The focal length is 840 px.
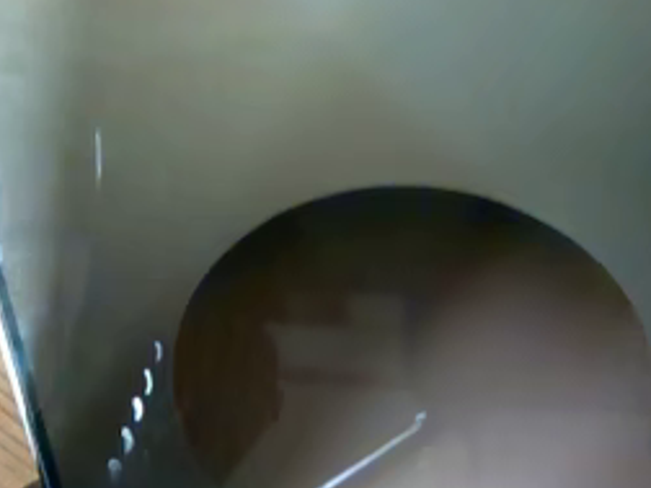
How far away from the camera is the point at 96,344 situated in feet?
0.271

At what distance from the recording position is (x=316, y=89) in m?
0.068

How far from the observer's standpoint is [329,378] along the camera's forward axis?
0.081 m

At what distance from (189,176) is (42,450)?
34 mm

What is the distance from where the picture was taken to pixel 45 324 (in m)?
0.082

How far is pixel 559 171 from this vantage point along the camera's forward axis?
0.225 feet

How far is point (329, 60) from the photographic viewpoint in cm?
6.7

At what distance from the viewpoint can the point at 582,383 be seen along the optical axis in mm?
77

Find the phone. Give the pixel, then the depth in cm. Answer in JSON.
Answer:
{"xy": [437, 233], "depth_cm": 7.3}

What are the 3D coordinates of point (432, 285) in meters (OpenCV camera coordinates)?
(0.010, 0.004, 0.075)

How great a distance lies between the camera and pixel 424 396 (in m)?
0.080

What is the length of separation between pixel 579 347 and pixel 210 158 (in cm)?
3.7

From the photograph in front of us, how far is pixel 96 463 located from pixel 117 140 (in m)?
0.035

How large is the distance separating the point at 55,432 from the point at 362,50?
4.9 centimetres

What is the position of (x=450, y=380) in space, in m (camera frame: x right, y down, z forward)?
(0.012, 0.013, 0.079)
